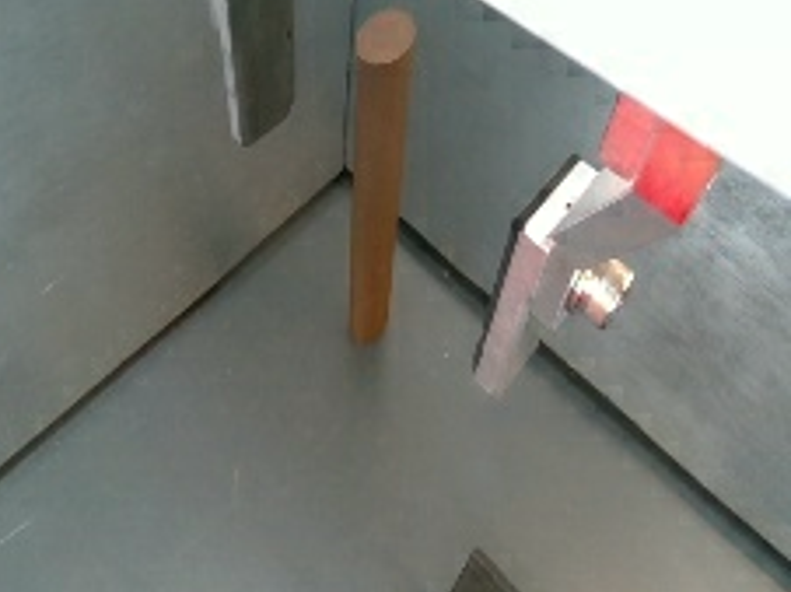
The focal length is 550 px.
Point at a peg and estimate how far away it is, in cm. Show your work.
Pixel: (379, 180)
Opposite edges: (355, 176), (404, 177)
Size in pixels = sqrt((404 - 355)**2 + (177 - 176)**2) = 49 px
Real size ~ 2.4 cm
Depth = focal length * real size / size in pixels = 550 * 2.4 / 49 = 26.9 cm
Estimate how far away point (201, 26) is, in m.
0.349
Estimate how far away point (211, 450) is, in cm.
31.5
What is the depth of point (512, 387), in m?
0.334
